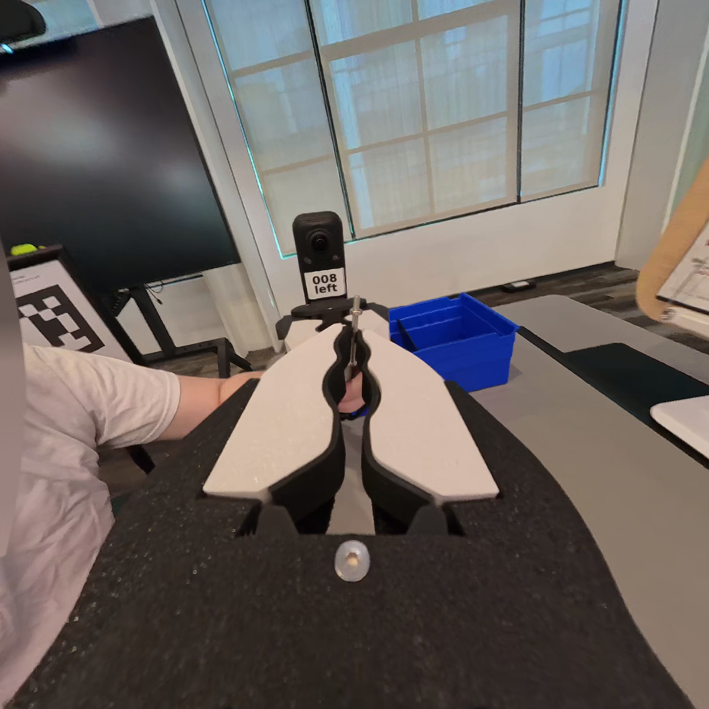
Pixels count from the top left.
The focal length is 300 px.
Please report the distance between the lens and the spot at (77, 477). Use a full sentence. The camera is separated from the spot at (77, 477) by 1.1 feet.
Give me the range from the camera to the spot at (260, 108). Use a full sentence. From where the picture was taken, the spot at (260, 108) is about 7.8 feet away.
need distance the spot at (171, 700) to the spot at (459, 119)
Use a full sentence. Going straight from the spot at (171, 700) to the spot at (459, 119) covers 10.8 feet.
